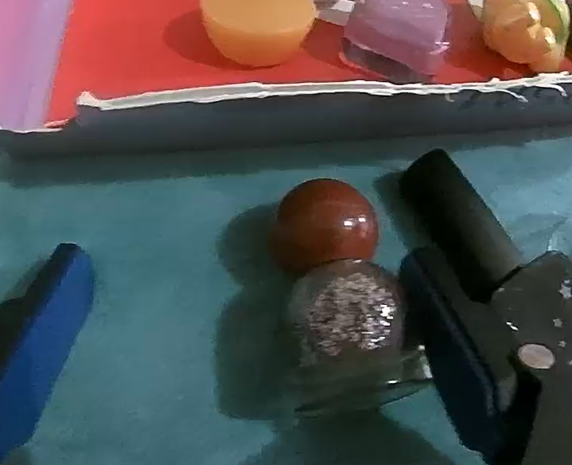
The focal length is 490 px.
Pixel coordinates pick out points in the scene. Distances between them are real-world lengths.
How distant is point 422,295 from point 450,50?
114 millimetres

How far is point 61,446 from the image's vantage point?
9.7 centimetres

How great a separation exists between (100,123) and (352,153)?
0.073m

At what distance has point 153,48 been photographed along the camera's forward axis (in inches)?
5.89

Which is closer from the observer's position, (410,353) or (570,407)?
(570,407)

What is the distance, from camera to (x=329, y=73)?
15.5cm

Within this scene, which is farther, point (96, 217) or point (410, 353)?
point (96, 217)

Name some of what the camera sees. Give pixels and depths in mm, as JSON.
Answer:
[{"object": "glitter bottle", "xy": [347, 334], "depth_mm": 97}]

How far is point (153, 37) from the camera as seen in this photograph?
0.153 m

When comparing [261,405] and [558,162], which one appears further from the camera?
[558,162]

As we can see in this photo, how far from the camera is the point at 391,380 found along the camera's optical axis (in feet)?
0.312

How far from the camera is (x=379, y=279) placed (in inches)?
4.08

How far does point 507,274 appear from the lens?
0.376 ft

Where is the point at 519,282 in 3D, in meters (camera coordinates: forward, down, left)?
(0.111, 0.014, -0.057)

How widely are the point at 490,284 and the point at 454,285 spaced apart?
2.4cm

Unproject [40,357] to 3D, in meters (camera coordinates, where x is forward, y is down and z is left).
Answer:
(0.082, 0.026, 0.045)

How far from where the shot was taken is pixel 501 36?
0.518 feet

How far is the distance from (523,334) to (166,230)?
0.304 ft
